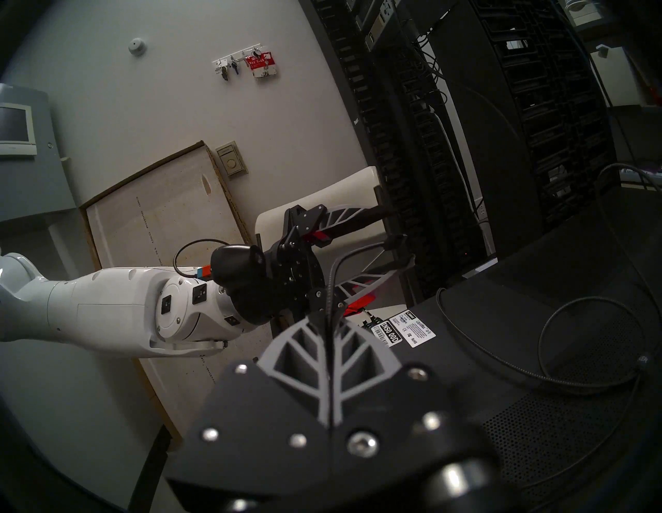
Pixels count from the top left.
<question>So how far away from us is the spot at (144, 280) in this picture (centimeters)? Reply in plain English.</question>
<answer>The estimated depth of the spot at (144, 280) from the camera is 28.3cm.</answer>
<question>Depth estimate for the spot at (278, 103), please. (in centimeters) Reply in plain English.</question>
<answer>The spot at (278, 103) has a depth from the camera of 99.8cm.</answer>
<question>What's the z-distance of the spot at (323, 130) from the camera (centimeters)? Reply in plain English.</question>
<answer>The spot at (323, 130) sits 104.3cm from the camera.</answer>
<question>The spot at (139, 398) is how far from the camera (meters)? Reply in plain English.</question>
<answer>The range from the camera to the spot at (139, 398) is 1.052m.</answer>
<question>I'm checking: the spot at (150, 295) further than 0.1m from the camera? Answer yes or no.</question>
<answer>Yes</answer>
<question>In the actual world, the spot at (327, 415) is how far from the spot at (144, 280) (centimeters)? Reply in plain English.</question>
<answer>In the real scene, the spot at (327, 415) and the spot at (144, 280) are separated by 31.2cm, point to point.</answer>
